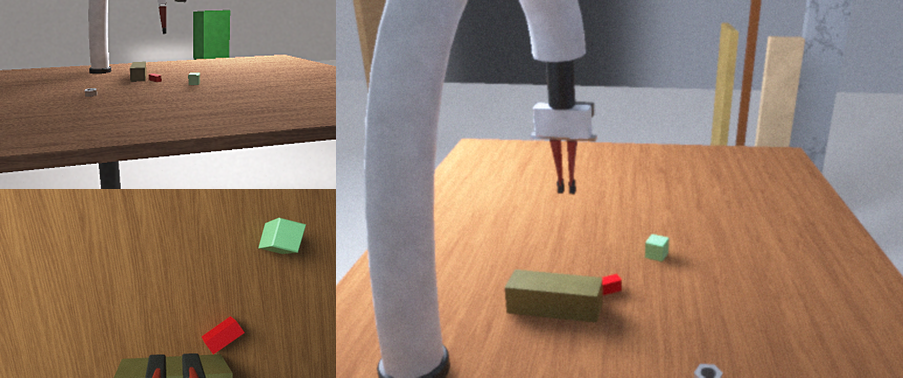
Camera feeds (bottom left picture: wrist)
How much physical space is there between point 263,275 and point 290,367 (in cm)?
14.3

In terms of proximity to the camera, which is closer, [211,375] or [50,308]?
[211,375]

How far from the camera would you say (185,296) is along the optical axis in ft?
0.87

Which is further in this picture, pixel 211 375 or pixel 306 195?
pixel 306 195

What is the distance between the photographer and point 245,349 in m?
0.27

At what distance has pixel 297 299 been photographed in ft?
0.88

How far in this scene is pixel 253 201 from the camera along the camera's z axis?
0.830ft

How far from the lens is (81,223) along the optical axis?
25.2 cm

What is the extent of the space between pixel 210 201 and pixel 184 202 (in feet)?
0.12

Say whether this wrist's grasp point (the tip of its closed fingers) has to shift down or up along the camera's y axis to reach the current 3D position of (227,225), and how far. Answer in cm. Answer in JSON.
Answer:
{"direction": "up", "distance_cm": 12.5}

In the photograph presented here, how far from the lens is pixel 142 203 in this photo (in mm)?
251

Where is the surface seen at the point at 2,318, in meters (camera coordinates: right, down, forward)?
(-0.229, 0.048, 0.263)

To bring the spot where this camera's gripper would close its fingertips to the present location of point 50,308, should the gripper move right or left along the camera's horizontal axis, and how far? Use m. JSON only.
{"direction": "left", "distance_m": 0.166}

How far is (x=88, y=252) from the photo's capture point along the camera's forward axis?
25.6 centimetres

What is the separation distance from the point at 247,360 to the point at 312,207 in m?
0.23

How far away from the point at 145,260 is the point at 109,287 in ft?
0.20

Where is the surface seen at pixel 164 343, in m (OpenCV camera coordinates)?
(-0.006, 0.086, 0.271)

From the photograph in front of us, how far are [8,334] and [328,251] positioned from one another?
1.504ft

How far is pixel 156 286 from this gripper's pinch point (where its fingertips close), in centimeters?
15.8

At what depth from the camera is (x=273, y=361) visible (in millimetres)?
277

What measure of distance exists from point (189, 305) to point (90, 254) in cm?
15.2

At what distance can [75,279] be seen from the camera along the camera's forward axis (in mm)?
259

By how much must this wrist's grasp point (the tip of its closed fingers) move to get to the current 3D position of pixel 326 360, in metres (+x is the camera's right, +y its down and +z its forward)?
(0.229, 0.065, 0.167)

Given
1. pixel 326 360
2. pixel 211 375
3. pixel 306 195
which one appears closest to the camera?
pixel 211 375

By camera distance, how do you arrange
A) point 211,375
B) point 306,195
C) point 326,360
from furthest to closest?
1. point 326,360
2. point 306,195
3. point 211,375

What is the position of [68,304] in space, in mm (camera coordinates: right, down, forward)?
(-137, 29, 262)

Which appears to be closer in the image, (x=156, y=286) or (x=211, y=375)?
(x=211, y=375)
